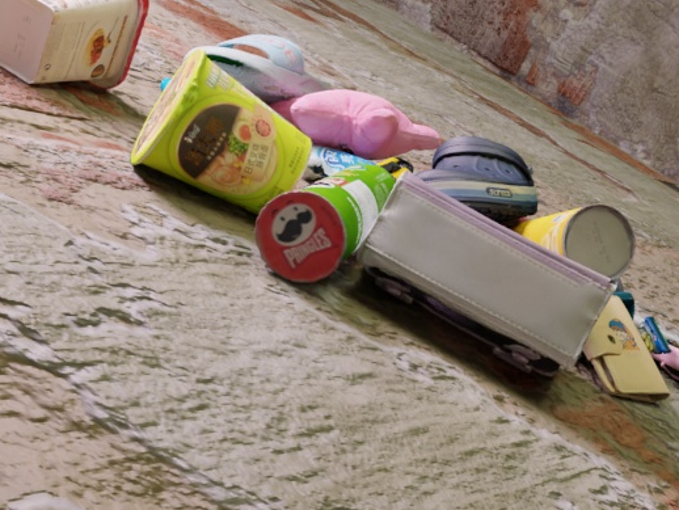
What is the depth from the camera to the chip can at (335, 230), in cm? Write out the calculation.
Edges: (255, 233), (398, 176)
Physical span across the line of sight ≈ 13.1 cm
Span in the image = √((398 - 255)² + (233 - 176)²) = 154 px
Focal length ≈ 1200 px
Depth = focal length · physical span / span in the image = 1200 · 13.1 / 154 = 102.1 cm
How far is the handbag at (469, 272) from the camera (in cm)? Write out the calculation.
Edges: (377, 219), (591, 331)
Physical span across the line of sight ≈ 20.3 cm
Span in the image = √((591 - 377)² + (331 - 219)²) = 242 px
Depth = focal length · physical span / span in the image = 1200 · 20.3 / 242 = 100.7 cm
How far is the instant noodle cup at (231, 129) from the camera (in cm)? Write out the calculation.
Edges: (155, 101), (300, 182)
Physical span across the line of sight ≈ 13.9 cm
Span in the image = √((300 - 155)² + (182 - 101)²) = 166 px
Depth = focal length · physical span / span in the image = 1200 · 13.9 / 166 = 100.5 cm
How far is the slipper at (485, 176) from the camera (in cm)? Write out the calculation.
Edges: (434, 152), (537, 205)
Physical span across the line of sight ≈ 11.6 cm
Span in the image = √((537 - 434)² + (205 - 152)²) = 116 px
Depth = focal length · physical span / span in the image = 1200 · 11.6 / 116 = 120.0 cm
